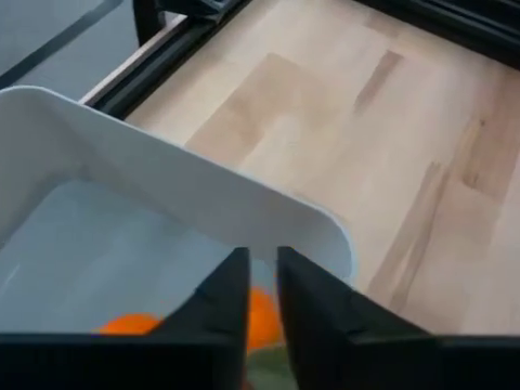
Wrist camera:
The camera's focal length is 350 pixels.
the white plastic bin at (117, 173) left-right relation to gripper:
Left.
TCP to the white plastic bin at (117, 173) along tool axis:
11.3 centimetres.
